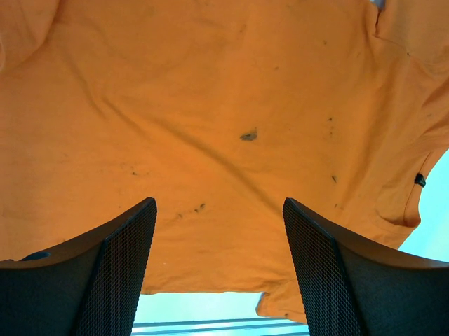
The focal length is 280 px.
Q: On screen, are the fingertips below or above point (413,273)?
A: above
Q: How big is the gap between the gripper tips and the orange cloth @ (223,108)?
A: ~18 centimeters
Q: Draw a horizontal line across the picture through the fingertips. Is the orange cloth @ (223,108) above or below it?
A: above
